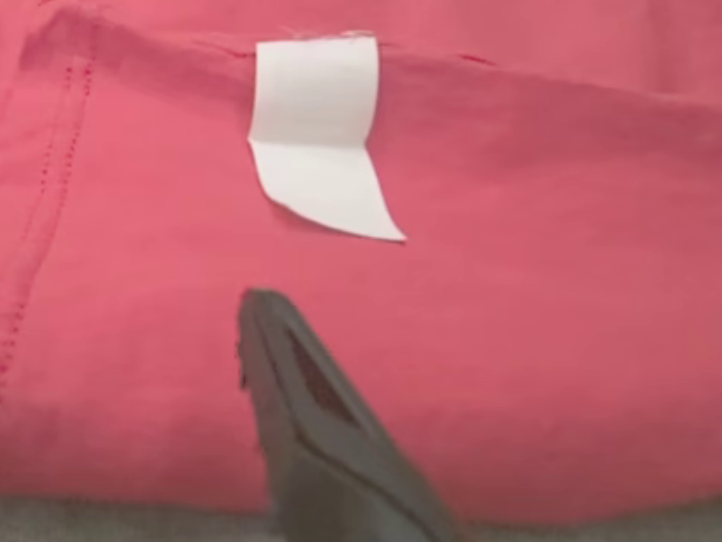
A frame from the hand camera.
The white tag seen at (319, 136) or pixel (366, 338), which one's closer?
pixel (366, 338)
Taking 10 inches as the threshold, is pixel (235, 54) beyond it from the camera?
no
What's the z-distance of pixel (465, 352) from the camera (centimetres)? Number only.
15.1
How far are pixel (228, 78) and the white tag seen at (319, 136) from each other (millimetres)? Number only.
25
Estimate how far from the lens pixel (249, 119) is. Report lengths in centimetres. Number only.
19.2
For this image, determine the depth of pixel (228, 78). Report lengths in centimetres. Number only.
19.1
